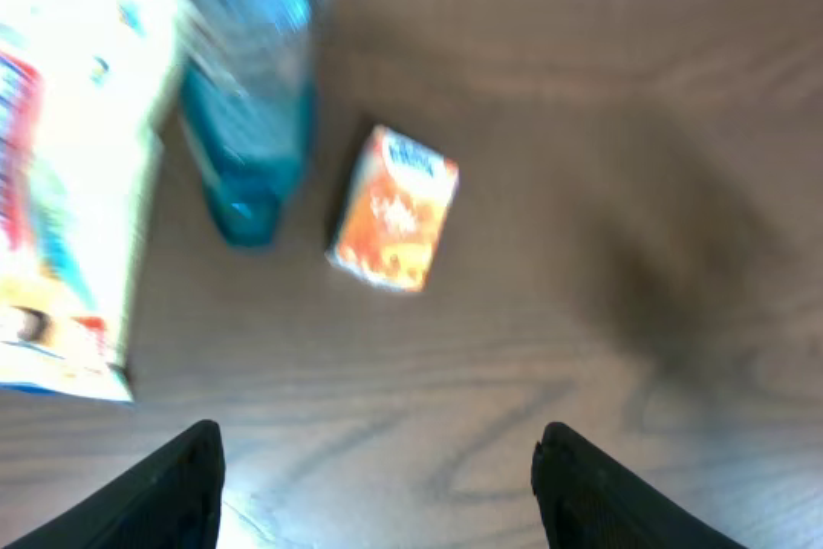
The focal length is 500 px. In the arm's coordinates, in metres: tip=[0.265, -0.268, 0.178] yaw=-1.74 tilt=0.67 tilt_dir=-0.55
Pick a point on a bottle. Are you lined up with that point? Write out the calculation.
Bottle: pixel (248, 89)
Going straight down, the gripper lands at: (277, 386)
Error right in the picture ≈ -0.027 m
Error up in the picture ≈ 0.093 m
Picture right, in the arm's axes = (cos(yaw), sin(yaw)) = (cos(-1.74), sin(-1.74)) = (-0.168, -0.986)
Picture up, in the arm's axes = (-sin(yaw), cos(yaw)) = (0.986, -0.168)
Move = error right × picture right + error up × picture up = -0.027 × (-0.168, -0.986) + 0.093 × (0.986, -0.168) = (0.096, 0.011) m
New position = tip + move = (0.265, -0.268) + (0.096, 0.011) = (0.361, -0.257) m
Distance to move = √(0.096² + 0.011²) = 0.097 m
Lined up (within 0.02 m)? 0.097 ≥ 0.02, so no
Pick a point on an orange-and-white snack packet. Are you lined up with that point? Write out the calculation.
Orange-and-white snack packet: pixel (406, 176)
Going straight down, the gripper lands at: (277, 386)
Error right in the picture ≈ 0.060 m
Error up in the picture ≈ 0.114 m
Picture right, in the arm's axes = (cos(yaw), sin(yaw)) = (cos(-1.74), sin(-1.74)) = (-0.168, -0.986)
Picture up, in the arm's axes = (-sin(yaw), cos(yaw)) = (0.986, -0.168)
Move = error right × picture right + error up × picture up = 0.060 × (-0.168, -0.986) + 0.114 × (0.986, -0.168) = (0.102, -0.078) m
New position = tip + move = (0.265, -0.268) + (0.102, -0.078) = (0.367, -0.346) m
Distance to move = √(0.102² + (-0.078)²) = 0.128 m
Lined up (within 0.02 m)? 0.128 ≥ 0.02, so no
